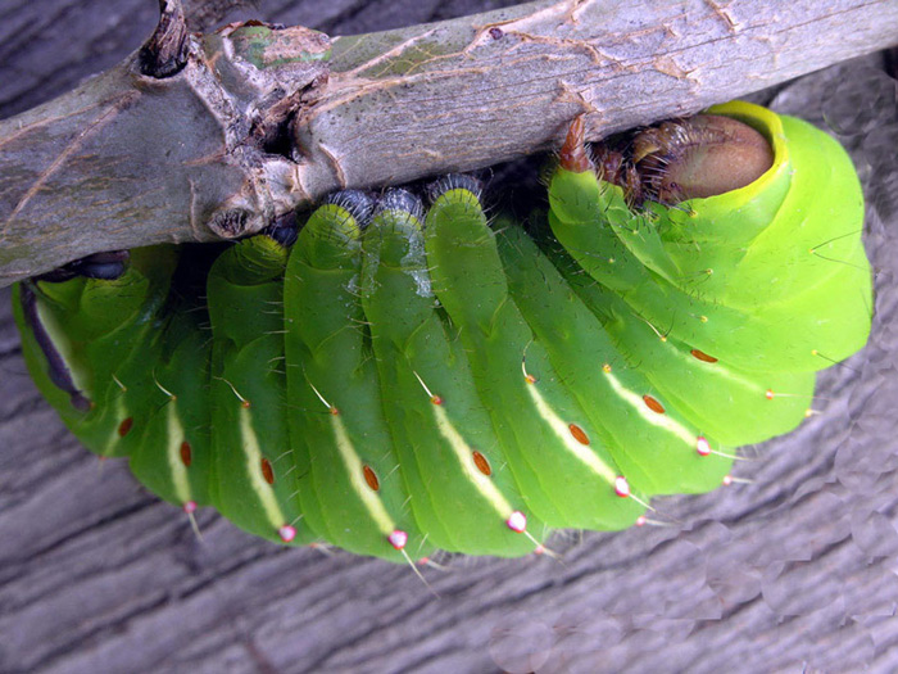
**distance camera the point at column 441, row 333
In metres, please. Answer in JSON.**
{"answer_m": 0.072}

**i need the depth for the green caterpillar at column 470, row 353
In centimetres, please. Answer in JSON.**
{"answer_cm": 7.3}

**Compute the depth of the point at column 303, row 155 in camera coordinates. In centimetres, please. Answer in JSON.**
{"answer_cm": 6.9}

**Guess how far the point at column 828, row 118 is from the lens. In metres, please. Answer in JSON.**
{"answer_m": 0.094}

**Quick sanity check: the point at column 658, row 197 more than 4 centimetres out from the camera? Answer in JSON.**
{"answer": true}

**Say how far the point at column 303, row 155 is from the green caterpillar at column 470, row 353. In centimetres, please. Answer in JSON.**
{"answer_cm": 1.8}

